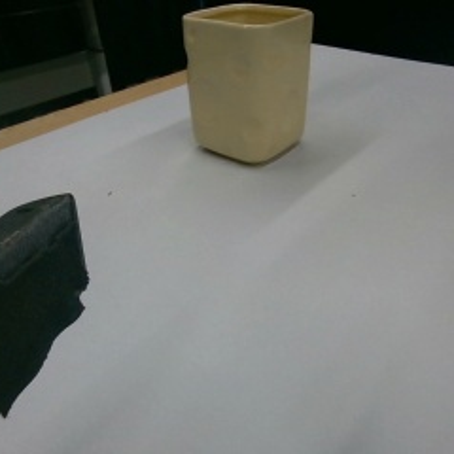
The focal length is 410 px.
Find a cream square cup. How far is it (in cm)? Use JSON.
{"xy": [246, 38], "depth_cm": 28.1}
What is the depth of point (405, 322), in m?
0.210
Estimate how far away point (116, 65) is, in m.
1.647
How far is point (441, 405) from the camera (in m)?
0.173
